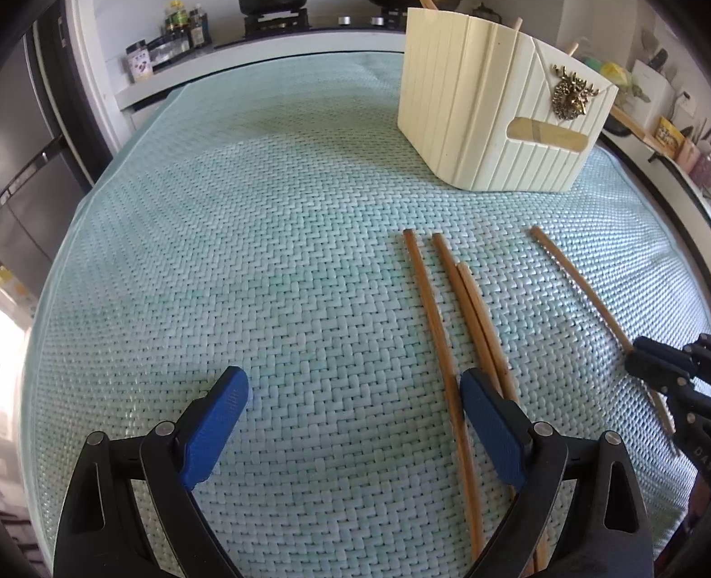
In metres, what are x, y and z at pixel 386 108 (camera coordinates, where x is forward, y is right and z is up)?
(0.266, 0.035, 0.202)

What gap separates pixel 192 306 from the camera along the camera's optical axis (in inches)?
5.18

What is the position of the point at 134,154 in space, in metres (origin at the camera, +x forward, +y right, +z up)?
(0.239, -0.277, 0.171)

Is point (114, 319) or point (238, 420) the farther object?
point (114, 319)

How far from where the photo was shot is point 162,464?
0.164 feet

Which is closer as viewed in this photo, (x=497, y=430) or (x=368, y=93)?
(x=497, y=430)

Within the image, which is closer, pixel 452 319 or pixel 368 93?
pixel 452 319

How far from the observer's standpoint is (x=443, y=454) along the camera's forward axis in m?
0.097

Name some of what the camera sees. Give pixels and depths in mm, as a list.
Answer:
- pale green woven mat [264,248]: 152 mm

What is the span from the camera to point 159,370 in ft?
0.366

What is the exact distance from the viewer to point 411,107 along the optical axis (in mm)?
194

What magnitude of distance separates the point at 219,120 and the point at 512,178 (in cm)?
31.5

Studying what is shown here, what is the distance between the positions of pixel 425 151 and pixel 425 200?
5.2 cm

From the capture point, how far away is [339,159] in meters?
0.202

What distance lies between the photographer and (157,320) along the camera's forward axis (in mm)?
126

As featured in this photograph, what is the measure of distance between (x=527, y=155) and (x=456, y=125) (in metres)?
0.060

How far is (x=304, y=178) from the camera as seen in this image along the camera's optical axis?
0.188 metres

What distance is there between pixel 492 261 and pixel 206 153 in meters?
0.258
